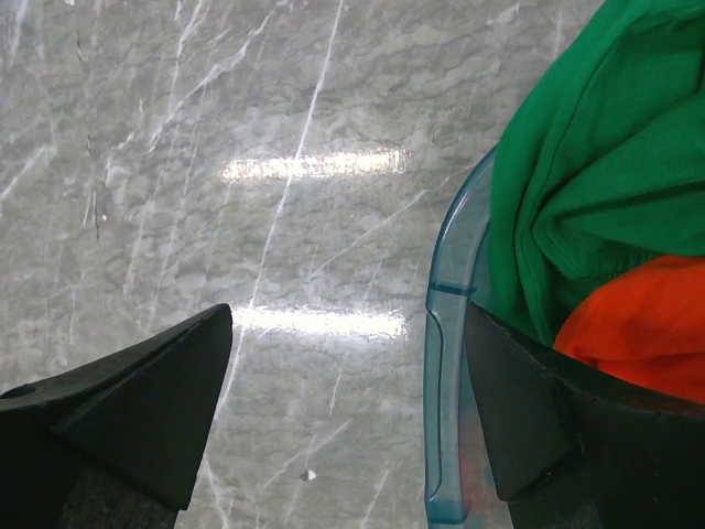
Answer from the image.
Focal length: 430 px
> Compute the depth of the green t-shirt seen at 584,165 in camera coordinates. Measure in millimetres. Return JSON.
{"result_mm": 145}
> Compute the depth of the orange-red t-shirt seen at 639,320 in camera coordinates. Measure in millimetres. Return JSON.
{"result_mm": 161}
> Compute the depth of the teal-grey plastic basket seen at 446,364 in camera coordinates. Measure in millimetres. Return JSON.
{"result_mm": 174}
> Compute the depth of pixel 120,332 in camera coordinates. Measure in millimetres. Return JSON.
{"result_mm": 338}
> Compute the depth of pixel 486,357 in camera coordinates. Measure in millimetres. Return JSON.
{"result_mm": 121}
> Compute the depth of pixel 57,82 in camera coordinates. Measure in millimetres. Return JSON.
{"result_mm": 326}
